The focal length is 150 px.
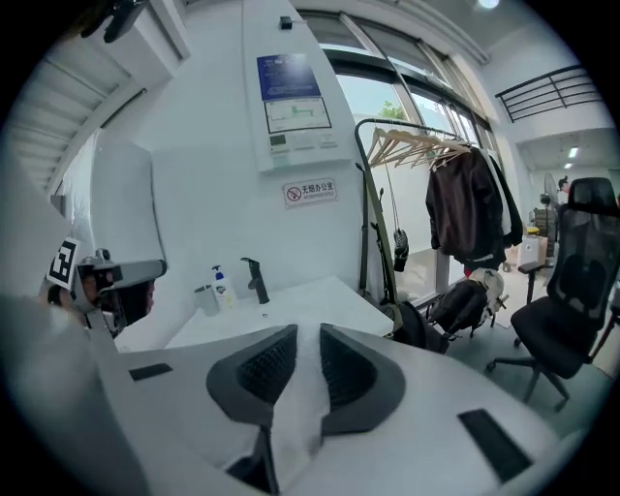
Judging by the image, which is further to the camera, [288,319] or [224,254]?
[224,254]

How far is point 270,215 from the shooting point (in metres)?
0.648

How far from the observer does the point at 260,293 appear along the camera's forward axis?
58.1 cm

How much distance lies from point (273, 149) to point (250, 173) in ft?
0.506

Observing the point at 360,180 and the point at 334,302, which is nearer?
the point at 334,302

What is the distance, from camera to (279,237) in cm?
66.5

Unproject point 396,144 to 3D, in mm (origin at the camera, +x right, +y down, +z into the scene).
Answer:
(478, -579, 622)

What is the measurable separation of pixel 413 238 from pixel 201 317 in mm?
1503

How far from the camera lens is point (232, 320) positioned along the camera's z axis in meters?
0.495

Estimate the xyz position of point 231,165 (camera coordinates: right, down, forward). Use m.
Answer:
(-0.370, -0.408, 0.587)

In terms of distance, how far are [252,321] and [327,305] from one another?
27.9 centimetres

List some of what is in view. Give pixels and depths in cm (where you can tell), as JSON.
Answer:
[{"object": "coat rack", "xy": [364, 153], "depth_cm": 59.2}, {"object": "towel", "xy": [295, 408]}, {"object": "backpack", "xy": [465, 300]}]

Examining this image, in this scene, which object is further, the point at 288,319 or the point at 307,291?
the point at 307,291

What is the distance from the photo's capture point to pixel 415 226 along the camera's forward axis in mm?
1045

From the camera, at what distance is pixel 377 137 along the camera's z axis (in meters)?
0.603

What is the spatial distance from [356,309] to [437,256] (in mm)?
1415

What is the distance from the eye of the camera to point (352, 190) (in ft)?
2.230

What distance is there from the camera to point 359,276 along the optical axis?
739 mm
